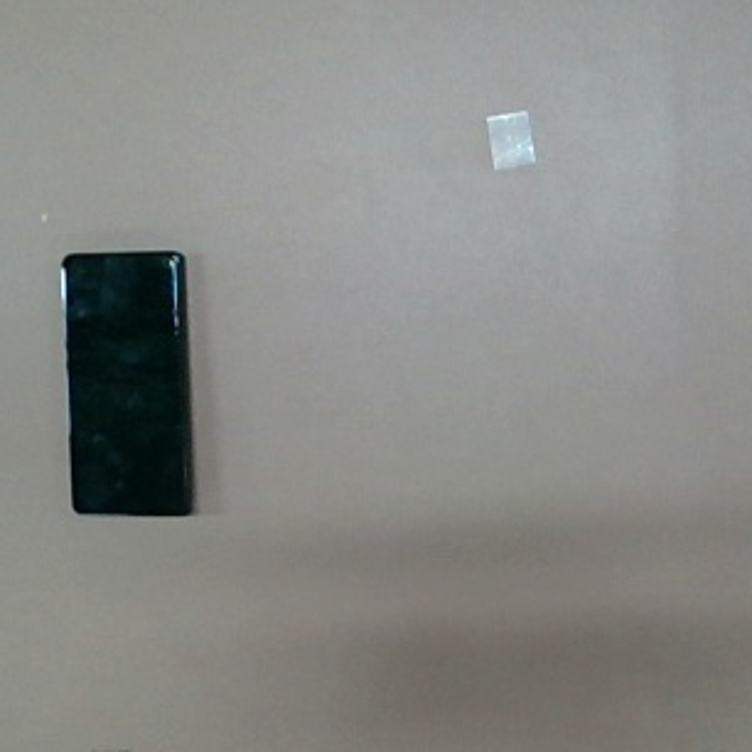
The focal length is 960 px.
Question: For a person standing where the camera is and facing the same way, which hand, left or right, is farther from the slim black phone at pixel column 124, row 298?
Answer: right

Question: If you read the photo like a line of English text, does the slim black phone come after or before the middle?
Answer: before

